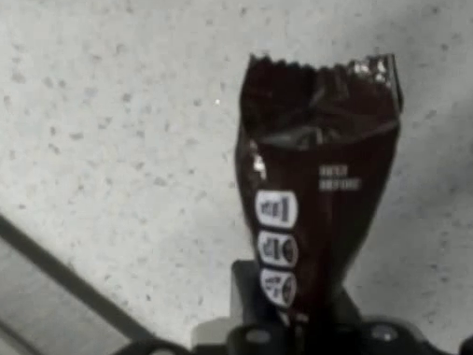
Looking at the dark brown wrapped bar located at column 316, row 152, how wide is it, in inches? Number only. 1.1
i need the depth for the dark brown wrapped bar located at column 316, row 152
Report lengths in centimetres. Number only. 12.5
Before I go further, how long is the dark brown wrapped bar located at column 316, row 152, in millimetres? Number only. 50
